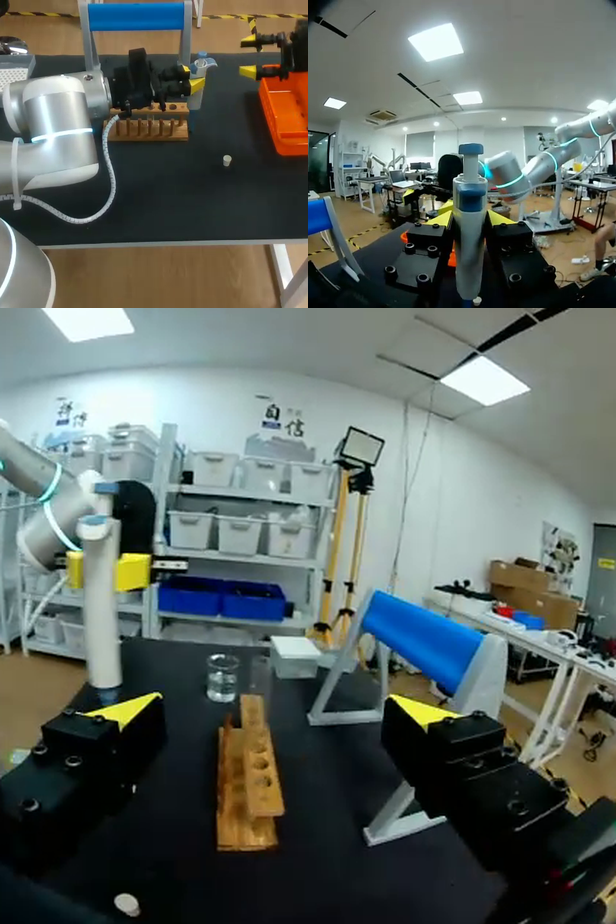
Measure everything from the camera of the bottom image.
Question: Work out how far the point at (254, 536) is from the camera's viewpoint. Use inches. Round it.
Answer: 72 inches

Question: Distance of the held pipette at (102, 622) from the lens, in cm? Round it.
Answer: 17 centimetres

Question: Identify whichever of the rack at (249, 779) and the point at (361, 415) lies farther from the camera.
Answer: the point at (361, 415)

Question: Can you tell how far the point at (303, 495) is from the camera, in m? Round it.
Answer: 1.94 metres

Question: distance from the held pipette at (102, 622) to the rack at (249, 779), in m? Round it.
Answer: 0.23 metres

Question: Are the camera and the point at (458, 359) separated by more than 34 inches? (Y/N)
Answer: Y

